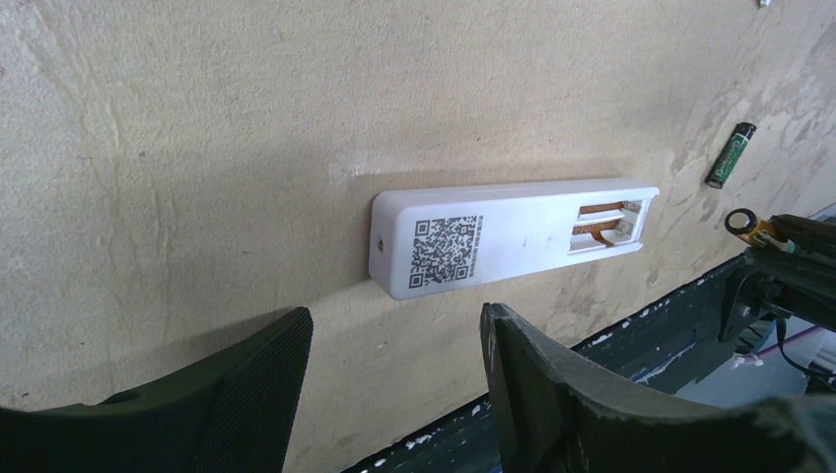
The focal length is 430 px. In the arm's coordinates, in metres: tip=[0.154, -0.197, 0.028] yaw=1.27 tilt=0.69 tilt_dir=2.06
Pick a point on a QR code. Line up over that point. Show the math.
QR code: at (447, 250)
Where the gripper would land: (397, 306)
Error right in the picture ~ 0.018 m
Error up in the picture ~ 0.018 m
Picture right, in the arm's axes = (cos(yaw), sin(yaw)) = (cos(1.27), sin(1.27)) = (0.296, 0.955)
Picture up, in the arm's axes = (-sin(yaw), cos(yaw)) = (-0.955, 0.296)
Move = error right * picture right + error up * picture up = 0.018 * (0.296, 0.955) + 0.018 * (-0.955, 0.296) = (-0.012, 0.023) m
Target = tip + move = (0.154, -0.197) + (-0.012, 0.023) = (0.142, -0.174) m
Distance to move = sqrt((-0.012)**2 + 0.023**2) = 0.026 m
Lined up before moving (within 0.02 m)? 0.026 >= 0.02, so no
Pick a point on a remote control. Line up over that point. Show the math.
Remote control: at (513, 235)
Where the gripper would land: (397, 306)
Error right in the picture ~ 0.050 m
Error up in the picture ~ 0.019 m
Picture right, in the arm's axes = (cos(yaw), sin(yaw)) = (cos(1.27), sin(1.27)) = (0.296, 0.955)
Picture up, in the arm's axes = (-sin(yaw), cos(yaw)) = (-0.955, 0.296)
Move = error right * picture right + error up * picture up = 0.050 * (0.296, 0.955) + 0.019 * (-0.955, 0.296) = (-0.003, 0.053) m
Target = tip + move = (0.154, -0.197) + (-0.003, 0.053) = (0.151, -0.144) m
Distance to move = sqrt((-0.003)**2 + 0.053**2) = 0.053 m
Lined up before moving (within 0.02 m)? 0.053 >= 0.02, so no
